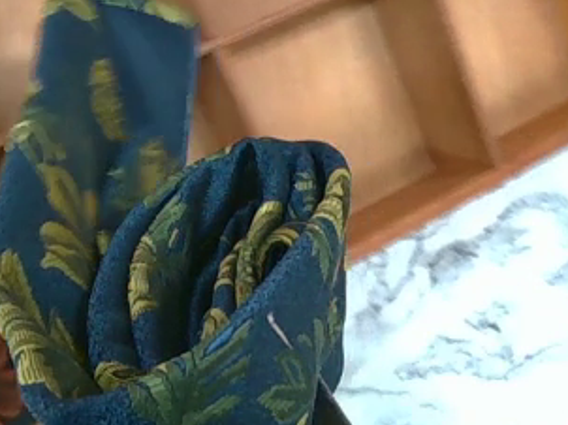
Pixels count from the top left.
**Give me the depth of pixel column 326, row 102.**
~30.9 centimetres

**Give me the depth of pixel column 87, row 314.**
~10.9 centimetres

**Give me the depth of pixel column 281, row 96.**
~30.2 centimetres

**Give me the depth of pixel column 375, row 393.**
~32.5 centimetres

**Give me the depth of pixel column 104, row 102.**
~15.6 centimetres

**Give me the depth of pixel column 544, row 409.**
~35.8 centimetres

